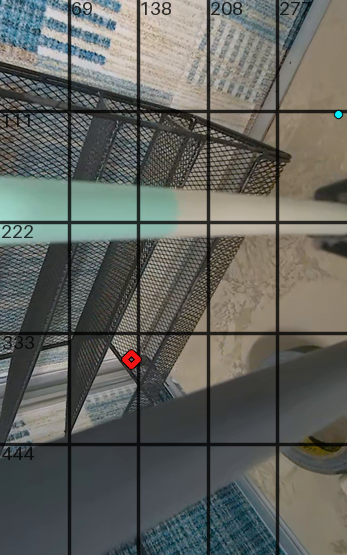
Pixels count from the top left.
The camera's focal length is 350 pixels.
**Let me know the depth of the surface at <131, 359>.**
Depth: 59.1 cm.

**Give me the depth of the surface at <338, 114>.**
Somewhere near 34.5 cm.

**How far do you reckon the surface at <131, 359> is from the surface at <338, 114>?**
Just about 43.8 cm.

